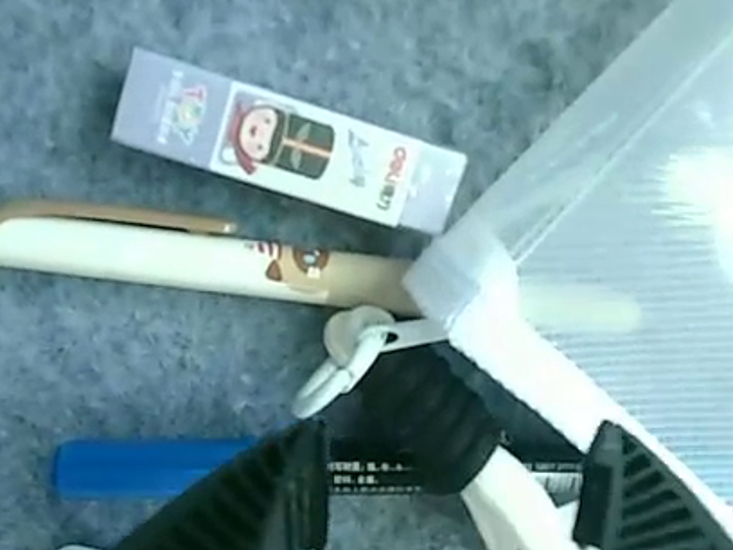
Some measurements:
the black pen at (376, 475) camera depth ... 16.8 centimetres
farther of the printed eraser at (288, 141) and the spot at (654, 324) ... the spot at (654, 324)
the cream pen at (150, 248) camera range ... 15.3 centimetres
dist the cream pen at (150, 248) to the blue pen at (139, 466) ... 4.5 centimetres
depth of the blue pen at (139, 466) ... 16.4 centimetres
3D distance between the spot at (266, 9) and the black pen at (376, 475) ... 9.5 centimetres
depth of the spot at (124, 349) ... 16.5 centimetres
